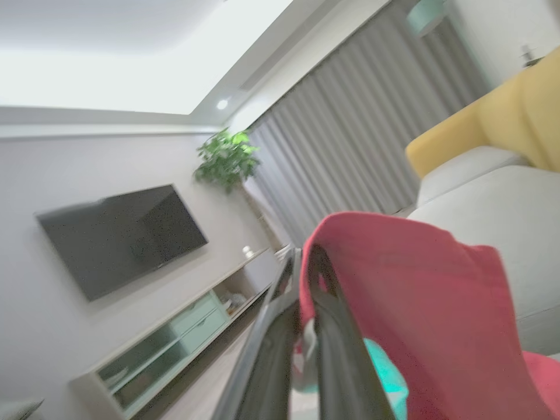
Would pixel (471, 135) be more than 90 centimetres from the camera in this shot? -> yes
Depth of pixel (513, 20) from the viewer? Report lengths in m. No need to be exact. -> about 1.55 metres
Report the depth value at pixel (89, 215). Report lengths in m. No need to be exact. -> about 2.28 metres
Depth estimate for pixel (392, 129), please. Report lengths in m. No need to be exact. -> about 3.28 metres
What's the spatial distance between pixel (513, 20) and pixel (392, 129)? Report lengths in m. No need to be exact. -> about 1.73 metres
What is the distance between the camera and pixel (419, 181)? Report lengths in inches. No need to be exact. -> about 128 inches
